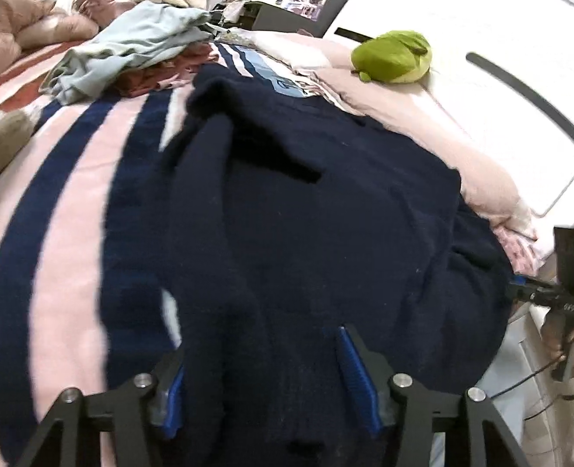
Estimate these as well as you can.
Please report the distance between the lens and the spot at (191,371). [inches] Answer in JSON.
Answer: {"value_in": 3.3}
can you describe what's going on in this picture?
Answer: a dark navy piece of clothing is spread over a bed with striped bedding, with black gripper parts in view and other fabrics and a green object further back.
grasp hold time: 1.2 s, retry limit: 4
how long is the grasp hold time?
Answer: the grasp hold time is 1.2 s.
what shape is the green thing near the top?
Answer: it's rounded, like a slightly squashed ball.
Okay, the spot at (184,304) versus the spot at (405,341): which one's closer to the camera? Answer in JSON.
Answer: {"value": "spot at (184,304)"}
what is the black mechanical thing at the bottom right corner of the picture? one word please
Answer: gripper
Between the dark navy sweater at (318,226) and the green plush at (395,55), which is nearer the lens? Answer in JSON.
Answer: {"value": "dark navy sweater"}
